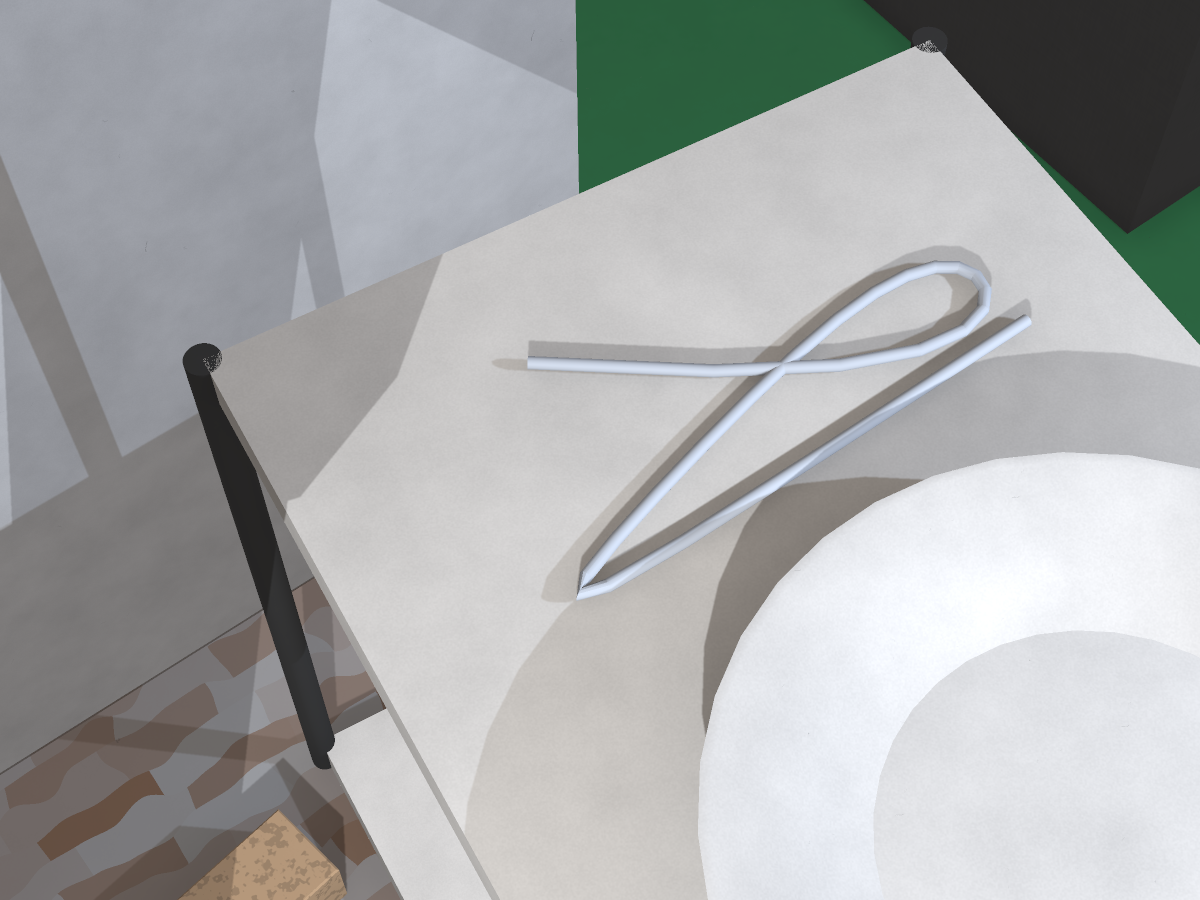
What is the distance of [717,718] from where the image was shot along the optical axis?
510mm

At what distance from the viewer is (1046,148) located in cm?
220.3

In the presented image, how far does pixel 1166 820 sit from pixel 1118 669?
0.044 m

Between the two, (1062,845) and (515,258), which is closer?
(1062,845)

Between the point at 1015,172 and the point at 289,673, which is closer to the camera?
the point at 1015,172

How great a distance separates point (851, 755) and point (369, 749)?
369mm

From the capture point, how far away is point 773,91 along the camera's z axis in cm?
228.0

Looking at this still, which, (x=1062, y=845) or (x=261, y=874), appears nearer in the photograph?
(x=1062, y=845)

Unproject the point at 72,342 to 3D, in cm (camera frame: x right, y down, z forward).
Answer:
(-29.8, -6.1, 109.9)

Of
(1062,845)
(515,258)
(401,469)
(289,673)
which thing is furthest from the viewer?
(289,673)

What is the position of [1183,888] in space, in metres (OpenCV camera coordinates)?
(0.151, 0.114, 0.505)

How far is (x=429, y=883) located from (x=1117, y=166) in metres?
1.526

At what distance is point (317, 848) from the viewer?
0.809 metres

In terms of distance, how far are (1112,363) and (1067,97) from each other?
160.6 centimetres

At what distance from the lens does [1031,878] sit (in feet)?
1.662

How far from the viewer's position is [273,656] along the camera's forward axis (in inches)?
34.99

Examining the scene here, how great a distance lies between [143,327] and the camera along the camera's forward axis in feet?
3.704

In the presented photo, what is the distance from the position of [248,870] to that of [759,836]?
364mm

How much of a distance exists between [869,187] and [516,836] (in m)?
0.247

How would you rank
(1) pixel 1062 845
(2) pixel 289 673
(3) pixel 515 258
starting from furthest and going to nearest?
(2) pixel 289 673 → (3) pixel 515 258 → (1) pixel 1062 845

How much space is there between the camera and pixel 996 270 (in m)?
0.616

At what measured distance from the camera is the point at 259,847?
31.83 inches

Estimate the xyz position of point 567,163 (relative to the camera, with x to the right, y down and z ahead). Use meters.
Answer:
(-0.021, -0.189, 1.284)
